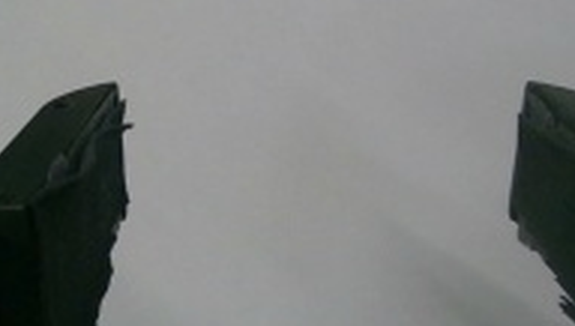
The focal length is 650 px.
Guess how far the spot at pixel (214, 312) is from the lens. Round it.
17 centimeters
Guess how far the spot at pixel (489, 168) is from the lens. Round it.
16 centimeters
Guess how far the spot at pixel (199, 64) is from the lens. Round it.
21 centimeters
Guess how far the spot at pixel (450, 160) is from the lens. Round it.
17 centimeters
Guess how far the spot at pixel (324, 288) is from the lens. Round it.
16 centimeters
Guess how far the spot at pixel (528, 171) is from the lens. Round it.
10 centimeters
